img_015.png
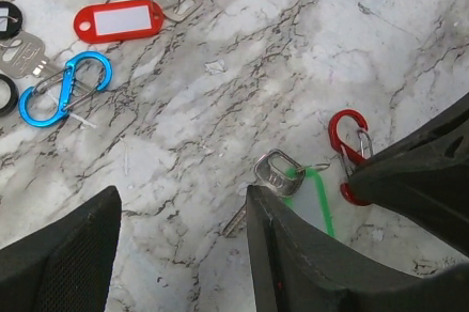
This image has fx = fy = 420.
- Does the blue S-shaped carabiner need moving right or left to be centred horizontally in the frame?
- Right
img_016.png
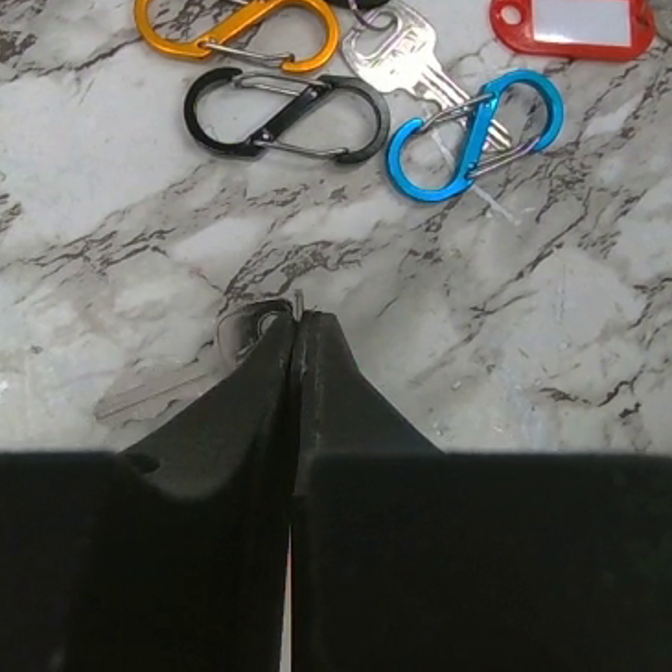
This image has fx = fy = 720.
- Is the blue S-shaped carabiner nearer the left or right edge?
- Right
